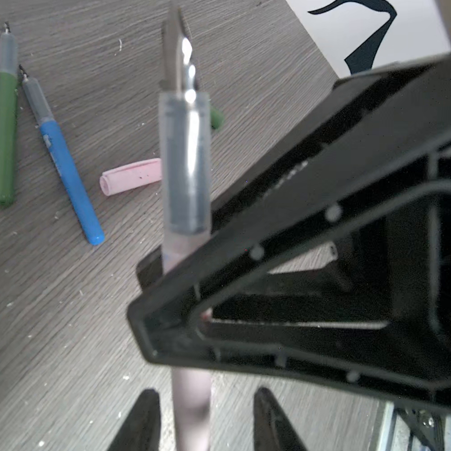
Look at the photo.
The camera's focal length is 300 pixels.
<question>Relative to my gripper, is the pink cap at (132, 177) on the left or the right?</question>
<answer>left</answer>
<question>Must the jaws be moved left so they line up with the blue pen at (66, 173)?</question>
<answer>yes</answer>
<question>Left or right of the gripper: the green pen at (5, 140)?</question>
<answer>left</answer>
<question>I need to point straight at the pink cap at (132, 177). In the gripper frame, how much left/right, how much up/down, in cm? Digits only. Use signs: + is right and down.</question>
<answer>-4.8, -2.7</answer>
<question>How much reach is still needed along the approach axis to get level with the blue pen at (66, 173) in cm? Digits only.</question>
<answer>12.5</answer>
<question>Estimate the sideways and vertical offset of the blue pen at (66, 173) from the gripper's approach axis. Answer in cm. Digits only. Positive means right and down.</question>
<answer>-8.5, -3.5</answer>
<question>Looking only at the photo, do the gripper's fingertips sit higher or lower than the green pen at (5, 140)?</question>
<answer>lower</answer>
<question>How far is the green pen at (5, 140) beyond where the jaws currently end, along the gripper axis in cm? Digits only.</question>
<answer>12.1</answer>
